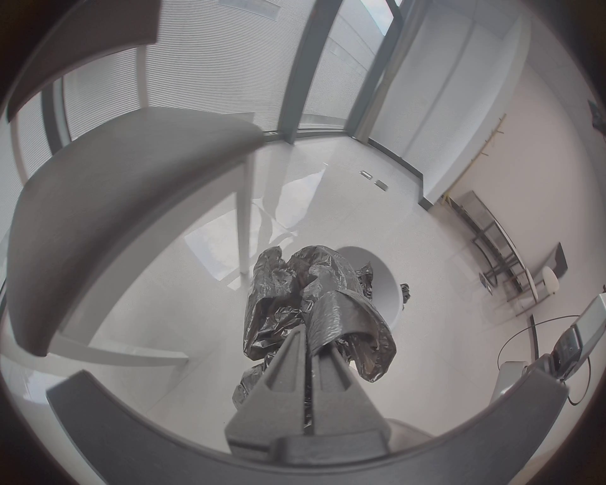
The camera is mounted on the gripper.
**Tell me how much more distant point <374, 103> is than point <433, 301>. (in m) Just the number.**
1.09

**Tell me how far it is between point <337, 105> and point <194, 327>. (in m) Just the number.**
2.49

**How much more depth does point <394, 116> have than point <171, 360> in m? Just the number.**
1.60

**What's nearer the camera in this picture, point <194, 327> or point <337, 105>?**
point <194, 327>

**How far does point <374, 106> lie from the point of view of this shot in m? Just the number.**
1.83

